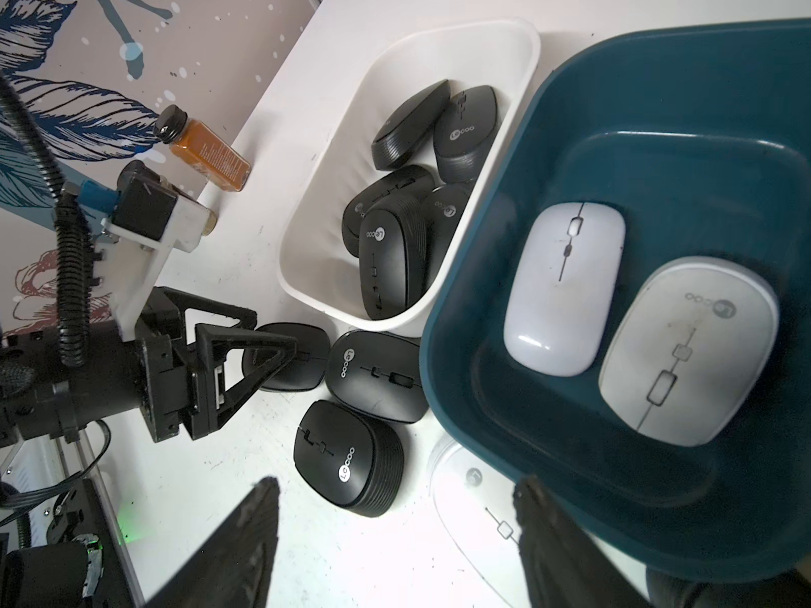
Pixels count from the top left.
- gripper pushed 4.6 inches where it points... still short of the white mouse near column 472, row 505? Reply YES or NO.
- NO
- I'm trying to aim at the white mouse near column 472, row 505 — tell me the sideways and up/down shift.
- right 1.6 inches, down 3.6 inches
